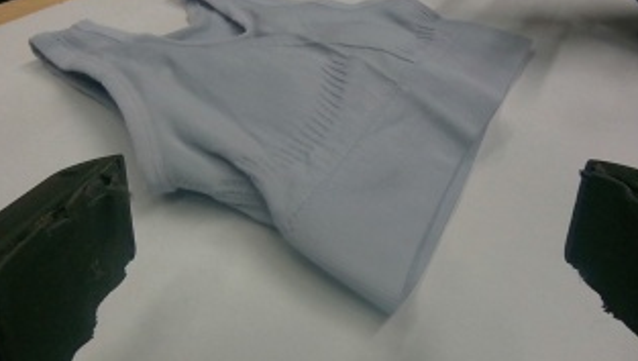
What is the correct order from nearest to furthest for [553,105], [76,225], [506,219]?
[76,225] → [506,219] → [553,105]

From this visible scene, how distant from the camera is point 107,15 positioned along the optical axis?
403 mm

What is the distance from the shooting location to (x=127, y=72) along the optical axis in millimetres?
262

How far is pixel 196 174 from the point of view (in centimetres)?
21.8

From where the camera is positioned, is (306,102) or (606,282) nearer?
(606,282)

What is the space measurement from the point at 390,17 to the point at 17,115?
1.001ft

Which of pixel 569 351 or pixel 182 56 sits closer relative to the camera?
pixel 569 351

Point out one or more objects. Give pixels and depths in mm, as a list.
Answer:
- garment (304, 117): 250 mm

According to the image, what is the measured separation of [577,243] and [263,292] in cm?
14.3

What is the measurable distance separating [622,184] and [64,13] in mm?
467

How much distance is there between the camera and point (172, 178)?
219mm

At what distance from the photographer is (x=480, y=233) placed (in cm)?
23.2

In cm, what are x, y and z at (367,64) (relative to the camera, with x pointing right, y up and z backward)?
(3.0, 7.3, -27.5)

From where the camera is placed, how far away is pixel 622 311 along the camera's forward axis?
7.9 cm

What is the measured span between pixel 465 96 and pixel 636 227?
8.55 inches

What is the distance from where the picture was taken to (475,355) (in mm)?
187

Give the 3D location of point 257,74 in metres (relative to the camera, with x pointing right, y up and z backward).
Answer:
(-0.037, 0.064, -0.262)

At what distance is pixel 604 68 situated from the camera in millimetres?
360
